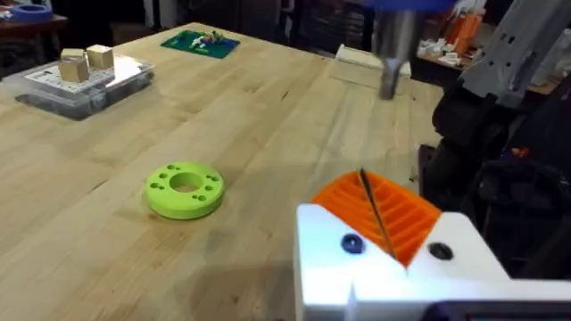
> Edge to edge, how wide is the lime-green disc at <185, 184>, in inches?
3.4 inches
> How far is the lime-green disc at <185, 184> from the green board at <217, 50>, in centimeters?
54.3 centimeters
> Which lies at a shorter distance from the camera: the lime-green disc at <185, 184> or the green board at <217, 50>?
the lime-green disc
